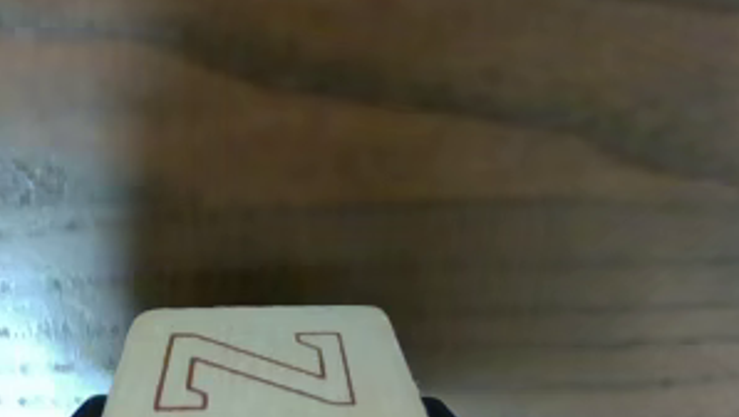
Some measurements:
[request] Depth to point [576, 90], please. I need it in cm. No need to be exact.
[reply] Around 10 centimeters.
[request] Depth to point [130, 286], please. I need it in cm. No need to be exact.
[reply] Around 10 centimeters.
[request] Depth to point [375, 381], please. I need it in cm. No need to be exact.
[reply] Around 8 centimeters.
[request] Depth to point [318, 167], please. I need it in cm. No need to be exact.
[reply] Around 10 centimeters.
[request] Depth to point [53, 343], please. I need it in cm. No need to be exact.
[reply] Around 10 centimeters.
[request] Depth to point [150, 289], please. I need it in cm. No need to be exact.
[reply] Around 10 centimeters.
